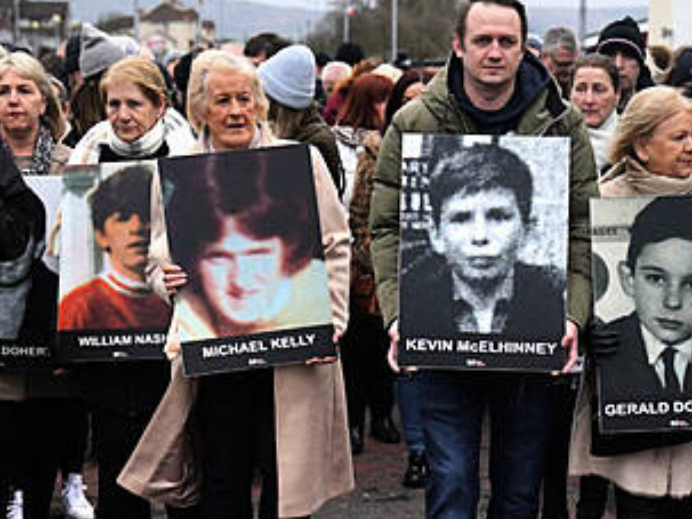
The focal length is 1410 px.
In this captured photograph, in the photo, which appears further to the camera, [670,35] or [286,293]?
[670,35]

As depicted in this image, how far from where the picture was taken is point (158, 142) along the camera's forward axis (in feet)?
18.1

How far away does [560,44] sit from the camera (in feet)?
31.5

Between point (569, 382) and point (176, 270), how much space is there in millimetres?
2019

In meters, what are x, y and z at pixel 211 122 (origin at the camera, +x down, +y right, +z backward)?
(-0.50, -0.49, -5.14)

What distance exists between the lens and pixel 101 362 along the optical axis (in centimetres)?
541

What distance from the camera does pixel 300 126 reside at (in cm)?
610

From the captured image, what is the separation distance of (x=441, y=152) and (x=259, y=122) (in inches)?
39.4

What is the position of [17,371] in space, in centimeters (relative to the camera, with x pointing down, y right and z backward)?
(45, -133, -571)

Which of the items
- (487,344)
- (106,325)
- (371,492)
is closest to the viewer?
(487,344)

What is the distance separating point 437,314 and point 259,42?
275 inches

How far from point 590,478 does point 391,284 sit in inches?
74.2

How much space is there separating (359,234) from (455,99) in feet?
9.67

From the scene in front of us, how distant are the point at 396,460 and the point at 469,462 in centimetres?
343

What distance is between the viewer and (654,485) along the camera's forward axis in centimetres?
480

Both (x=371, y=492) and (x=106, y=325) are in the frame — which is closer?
(x=106, y=325)

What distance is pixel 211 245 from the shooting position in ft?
16.2

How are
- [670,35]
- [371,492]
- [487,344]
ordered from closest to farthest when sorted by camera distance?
[487,344] → [371,492] → [670,35]

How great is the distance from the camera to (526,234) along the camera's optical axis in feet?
15.0

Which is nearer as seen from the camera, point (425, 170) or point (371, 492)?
point (425, 170)

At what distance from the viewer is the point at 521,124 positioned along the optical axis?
15.3ft

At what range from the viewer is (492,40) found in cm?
457

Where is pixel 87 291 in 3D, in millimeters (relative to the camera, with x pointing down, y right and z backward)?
(122, -983, -5370)
